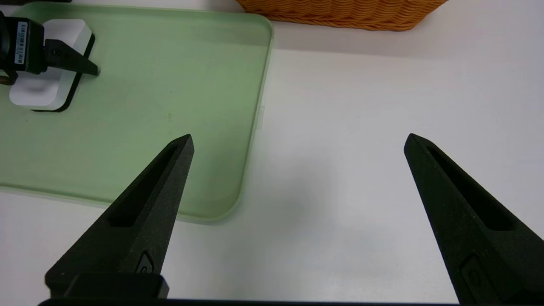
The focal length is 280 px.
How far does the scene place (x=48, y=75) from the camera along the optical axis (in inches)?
12.78

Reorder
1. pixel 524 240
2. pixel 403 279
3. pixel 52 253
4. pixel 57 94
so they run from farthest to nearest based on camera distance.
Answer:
pixel 57 94, pixel 52 253, pixel 403 279, pixel 524 240

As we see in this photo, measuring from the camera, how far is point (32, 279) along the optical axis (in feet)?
0.901

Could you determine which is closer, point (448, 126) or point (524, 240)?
point (524, 240)

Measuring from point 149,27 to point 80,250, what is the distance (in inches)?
15.60

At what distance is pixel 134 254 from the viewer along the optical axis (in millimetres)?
66

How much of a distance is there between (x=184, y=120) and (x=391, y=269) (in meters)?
0.268

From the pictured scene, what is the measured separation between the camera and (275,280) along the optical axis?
0.848ft

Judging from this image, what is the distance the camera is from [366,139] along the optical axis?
302mm

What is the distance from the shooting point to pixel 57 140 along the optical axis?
32.7 cm

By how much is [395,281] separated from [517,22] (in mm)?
354

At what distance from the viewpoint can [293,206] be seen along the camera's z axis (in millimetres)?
282

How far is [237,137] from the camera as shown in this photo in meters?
0.312

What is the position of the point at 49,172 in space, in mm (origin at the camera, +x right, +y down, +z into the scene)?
(-258, 21, 313)

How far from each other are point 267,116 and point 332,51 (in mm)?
121

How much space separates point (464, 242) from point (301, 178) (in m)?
0.216

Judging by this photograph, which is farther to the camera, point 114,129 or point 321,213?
point 114,129

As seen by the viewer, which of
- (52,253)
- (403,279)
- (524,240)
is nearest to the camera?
(524,240)

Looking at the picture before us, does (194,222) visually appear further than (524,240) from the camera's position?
Yes

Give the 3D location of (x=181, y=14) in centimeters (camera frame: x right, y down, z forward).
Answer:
(-12.9, -19.5, 38.0)

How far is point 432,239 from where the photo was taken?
26.1 cm

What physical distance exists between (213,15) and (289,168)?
0.239 metres

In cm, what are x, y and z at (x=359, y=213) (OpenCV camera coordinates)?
(8.5, 5.8, 27.4)
